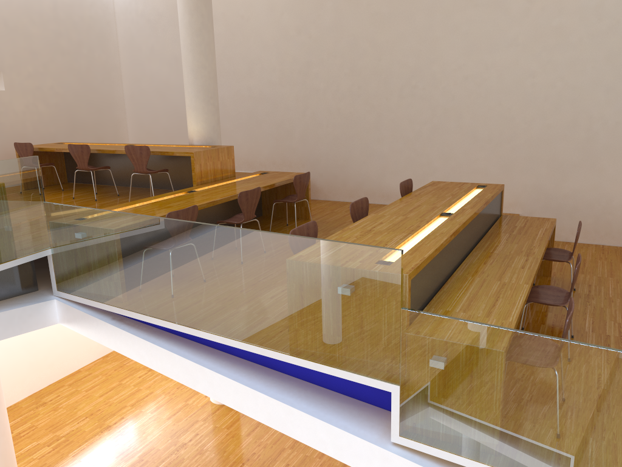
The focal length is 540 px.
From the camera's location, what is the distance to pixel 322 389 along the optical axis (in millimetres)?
3555

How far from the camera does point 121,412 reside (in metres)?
8.03

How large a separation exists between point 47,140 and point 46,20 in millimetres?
1810

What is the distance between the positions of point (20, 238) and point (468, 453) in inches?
142

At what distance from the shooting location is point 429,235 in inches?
146

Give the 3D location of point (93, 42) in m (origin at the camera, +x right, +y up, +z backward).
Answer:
(-3.64, 3.19, -9.03)

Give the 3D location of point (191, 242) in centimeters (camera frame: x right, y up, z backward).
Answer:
(-80, -6, -359)

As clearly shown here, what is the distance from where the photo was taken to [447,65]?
697 centimetres

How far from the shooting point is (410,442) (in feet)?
9.83

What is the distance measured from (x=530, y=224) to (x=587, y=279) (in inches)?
35.1

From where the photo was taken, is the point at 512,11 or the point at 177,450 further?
the point at 177,450

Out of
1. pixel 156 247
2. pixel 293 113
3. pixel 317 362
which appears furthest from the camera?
pixel 293 113

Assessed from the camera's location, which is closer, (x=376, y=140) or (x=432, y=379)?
(x=432, y=379)

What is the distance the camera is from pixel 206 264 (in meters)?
3.56

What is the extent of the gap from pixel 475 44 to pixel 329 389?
5046 mm

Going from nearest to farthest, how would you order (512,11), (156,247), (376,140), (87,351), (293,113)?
(156,247) → (512,11) → (376,140) → (293,113) → (87,351)

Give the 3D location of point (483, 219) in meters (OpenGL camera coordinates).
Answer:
(1.53, 0.13, -4.78)

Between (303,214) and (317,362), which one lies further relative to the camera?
(303,214)

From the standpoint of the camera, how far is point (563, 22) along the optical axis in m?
6.25

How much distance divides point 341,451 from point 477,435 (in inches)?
33.3

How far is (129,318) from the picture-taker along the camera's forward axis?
432 centimetres

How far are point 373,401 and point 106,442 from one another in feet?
17.6

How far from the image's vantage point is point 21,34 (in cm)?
792
